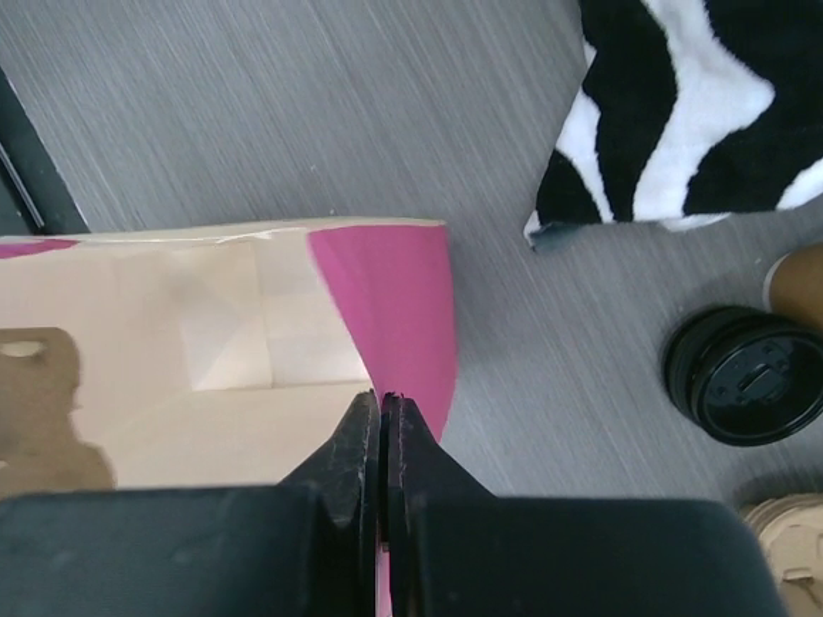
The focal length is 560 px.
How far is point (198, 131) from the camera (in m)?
0.41
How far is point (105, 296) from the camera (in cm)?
32.9
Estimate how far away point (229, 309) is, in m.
0.41
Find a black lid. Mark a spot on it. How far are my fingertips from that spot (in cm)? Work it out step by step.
Where the fingertips would meet: pixel (388, 408), depth ≈ 14.9 cm
Black lid: pixel (752, 376), depth ≈ 36.4 cm
Ahead = object depth - fingertip depth = 36.4 - 14.9 = 21.5 cm
Right of the fingertips ≈ 23.6 cm
Down from the fingertips ≈ 0.5 cm
Total distance = sqrt(ahead^2 + right^2 + down^2) = sqrt(21.5^2 + 23.6^2 + 0.5^2) = 31.9 cm
